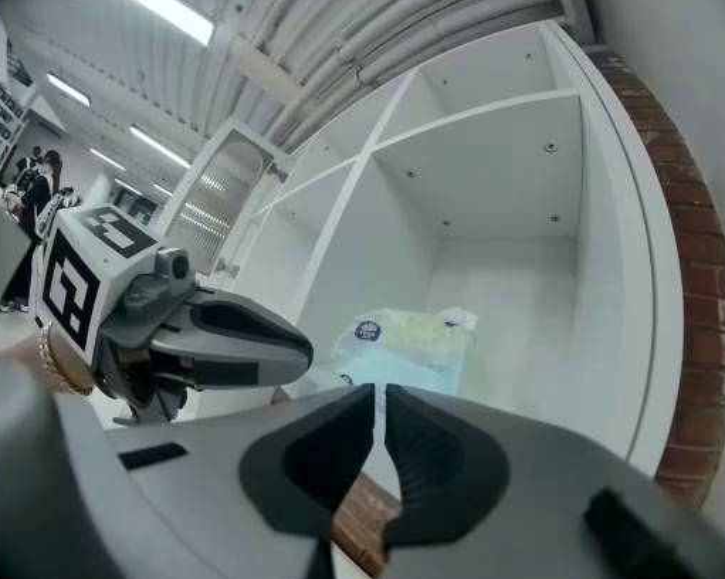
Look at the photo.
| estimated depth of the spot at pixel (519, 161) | 18.4 cm |
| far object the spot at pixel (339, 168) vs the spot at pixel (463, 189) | the spot at pixel (339, 168) |
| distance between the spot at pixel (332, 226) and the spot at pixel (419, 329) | 16.6 cm |
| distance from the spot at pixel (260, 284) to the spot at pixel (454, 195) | 54.8 cm |
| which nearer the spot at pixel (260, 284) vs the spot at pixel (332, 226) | the spot at pixel (332, 226) |
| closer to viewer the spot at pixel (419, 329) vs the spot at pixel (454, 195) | the spot at pixel (419, 329) |
